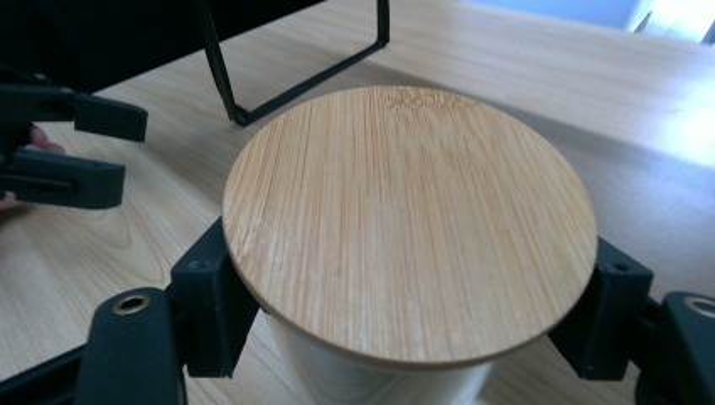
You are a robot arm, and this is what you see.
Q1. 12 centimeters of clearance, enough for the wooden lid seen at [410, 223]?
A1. Yes

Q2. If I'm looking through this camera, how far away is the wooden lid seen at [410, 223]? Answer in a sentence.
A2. The distance between the lens and the wooden lid seen at [410, 223] is 5.4 centimeters.

